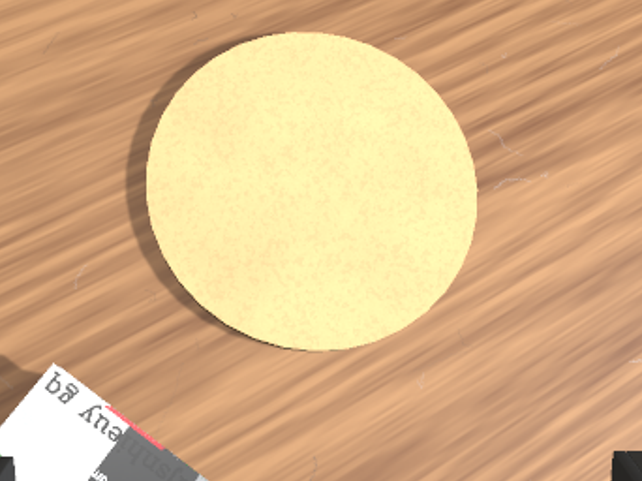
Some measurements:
What's the z-distance of the spot at (x=622, y=397) from the camera, in mm? Tell me briefly.
=> The spot at (x=622, y=397) has a depth from the camera of 216 millimeters.
Work out how far the spot at (x=622, y=397) is from the coaster at pixel (x=310, y=192). Use mm. Tell me briefly.
=> Between the spot at (x=622, y=397) and the coaster at pixel (x=310, y=192), the distance is 105 millimeters.
In the actual world, the spot at (x=443, y=325) is how far from the spot at (x=592, y=384), in mm? Tell me briefly.
=> The 3D distance between the spot at (x=443, y=325) and the spot at (x=592, y=384) comes to 45 millimeters.
Compute the depth of the coaster at pixel (x=310, y=192) in camera coordinates. Use mm. Tell me briefly.
=> The coaster at pixel (x=310, y=192) sits 213 millimeters from the camera.
how far the spot at (x=162, y=294) from the spot at (x=391, y=19)
Use mm. Tell me briefly.
=> distance from the spot at (x=162, y=294) to the spot at (x=391, y=19) is roughly 111 millimeters
If you measured straight from the spot at (x=526, y=410) to the spot at (x=622, y=15) with a ruler, what would you get, in mm? Tell me briefly.
=> The real-world distance between the spot at (x=526, y=410) and the spot at (x=622, y=15) is approximately 136 millimeters.
